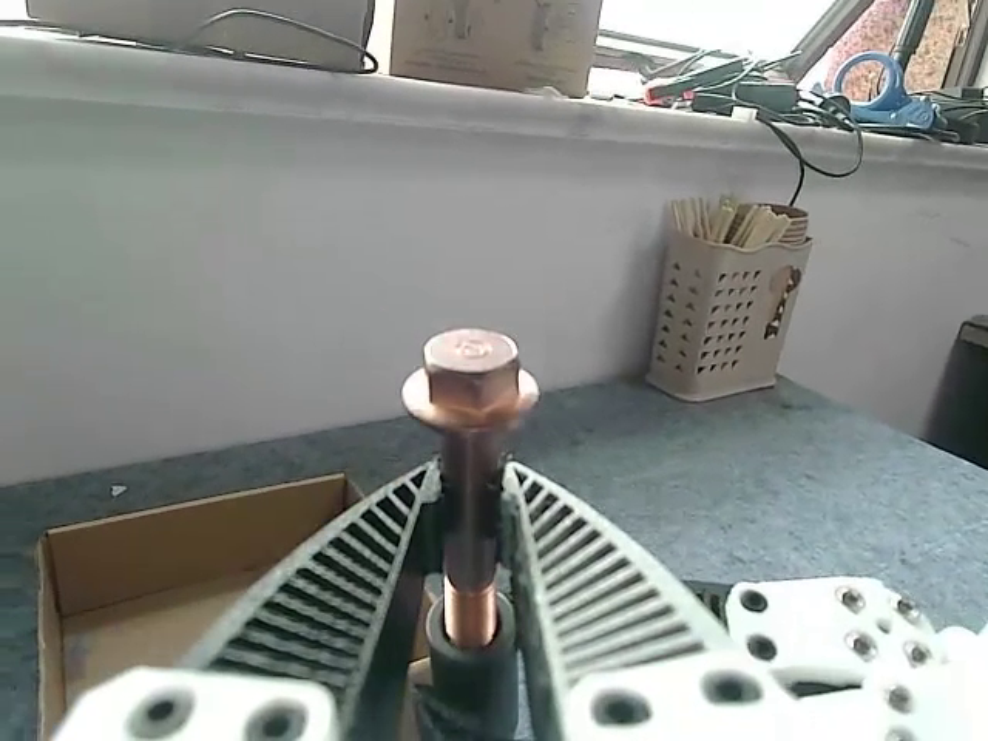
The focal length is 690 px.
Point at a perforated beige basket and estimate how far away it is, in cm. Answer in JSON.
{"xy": [729, 297], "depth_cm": 64.3}
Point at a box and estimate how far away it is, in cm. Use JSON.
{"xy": [510, 45], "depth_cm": 53.4}
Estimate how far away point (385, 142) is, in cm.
48.4
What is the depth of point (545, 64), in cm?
55.2
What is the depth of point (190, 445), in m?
0.500
